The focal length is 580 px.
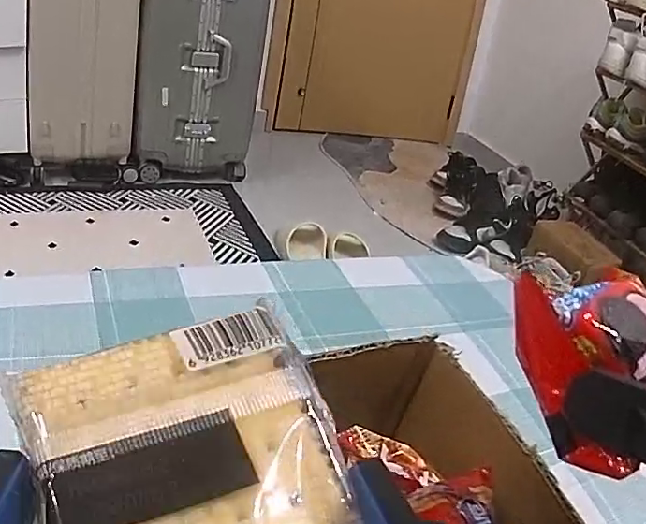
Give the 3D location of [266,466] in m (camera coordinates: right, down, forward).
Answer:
(-0.011, 0.044, 0.119)

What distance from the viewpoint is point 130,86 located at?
5.398 ft

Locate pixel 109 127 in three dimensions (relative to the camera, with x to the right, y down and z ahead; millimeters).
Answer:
(-653, -434, 1685)

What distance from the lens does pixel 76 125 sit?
1642 millimetres

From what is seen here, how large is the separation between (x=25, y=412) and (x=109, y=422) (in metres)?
0.020

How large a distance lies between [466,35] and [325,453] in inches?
134.30

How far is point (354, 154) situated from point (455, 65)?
3.346 ft

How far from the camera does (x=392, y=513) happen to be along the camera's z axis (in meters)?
0.101

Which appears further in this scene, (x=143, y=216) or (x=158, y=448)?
(x=143, y=216)

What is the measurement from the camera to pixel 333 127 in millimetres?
3074

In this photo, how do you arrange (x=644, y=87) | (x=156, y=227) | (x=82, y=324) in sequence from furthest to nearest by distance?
(x=644, y=87) > (x=156, y=227) > (x=82, y=324)

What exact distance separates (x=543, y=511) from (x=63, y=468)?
11.04 inches

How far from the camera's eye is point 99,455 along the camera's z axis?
0.112m

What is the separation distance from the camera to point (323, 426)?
127 mm

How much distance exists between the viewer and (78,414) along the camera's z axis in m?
0.116

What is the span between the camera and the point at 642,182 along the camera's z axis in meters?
2.183

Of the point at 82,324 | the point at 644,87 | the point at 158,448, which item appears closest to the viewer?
the point at 158,448

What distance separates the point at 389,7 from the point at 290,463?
307.5 centimetres

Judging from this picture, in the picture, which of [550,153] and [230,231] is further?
[550,153]

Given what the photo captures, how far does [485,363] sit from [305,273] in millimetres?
221

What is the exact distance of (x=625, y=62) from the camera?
197.2 centimetres

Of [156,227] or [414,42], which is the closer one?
[156,227]

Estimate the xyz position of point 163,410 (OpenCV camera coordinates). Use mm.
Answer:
(-35, 33, 121)
